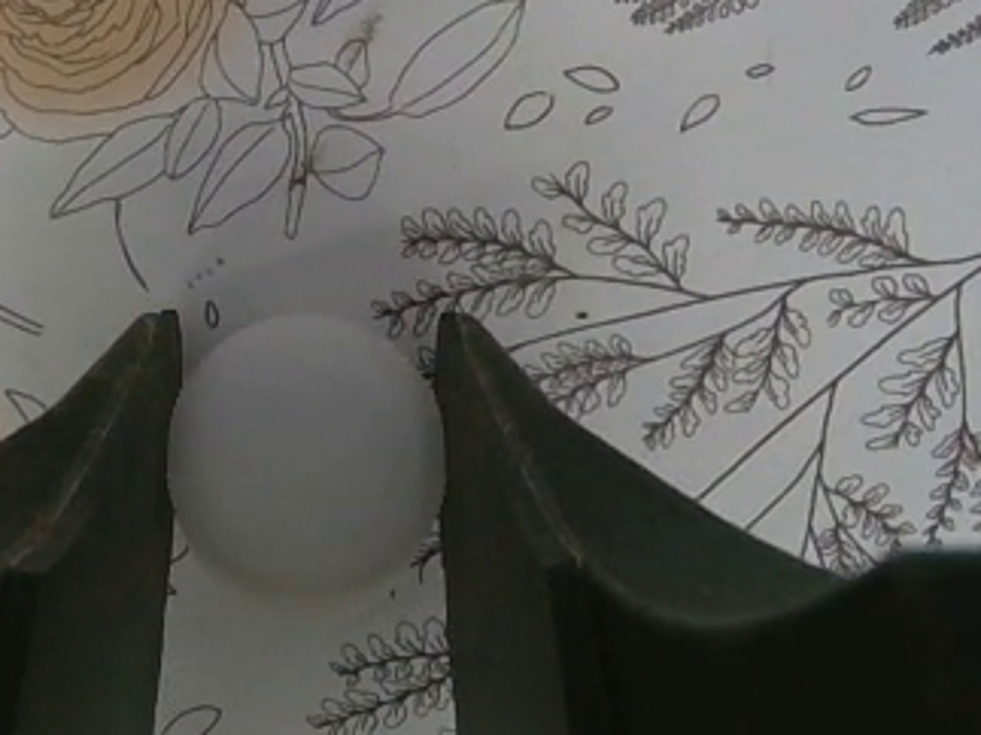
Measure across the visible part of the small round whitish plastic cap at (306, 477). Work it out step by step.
Real size ≈ 3.0 cm
Opposite edges: (306, 317), (306, 593)
Apparent size = 593 − 317 = 276 px
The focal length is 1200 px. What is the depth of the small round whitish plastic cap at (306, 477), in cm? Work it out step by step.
Depth = focal length × real size / apparent size = 1200 × 3.0 / 276 = 13.0 cm
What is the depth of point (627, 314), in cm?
15.3
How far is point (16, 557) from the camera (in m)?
0.076
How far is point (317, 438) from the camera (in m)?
0.132
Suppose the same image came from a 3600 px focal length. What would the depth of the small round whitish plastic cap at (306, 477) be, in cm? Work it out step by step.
Depth = focal length × real size / apparent size = 3600 × 3.0 / 276 = 39.1 cm
